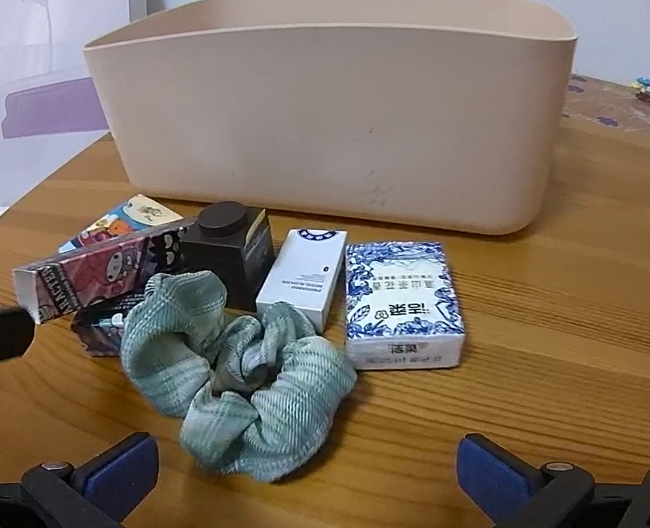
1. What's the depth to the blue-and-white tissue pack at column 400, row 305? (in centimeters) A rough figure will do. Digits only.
20
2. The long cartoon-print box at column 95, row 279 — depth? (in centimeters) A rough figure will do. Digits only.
20
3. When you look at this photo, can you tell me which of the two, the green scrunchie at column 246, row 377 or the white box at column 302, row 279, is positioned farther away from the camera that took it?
white box
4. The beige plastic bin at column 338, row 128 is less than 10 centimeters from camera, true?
no
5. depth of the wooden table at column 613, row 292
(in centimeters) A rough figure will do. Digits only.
23
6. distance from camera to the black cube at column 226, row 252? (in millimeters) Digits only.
219
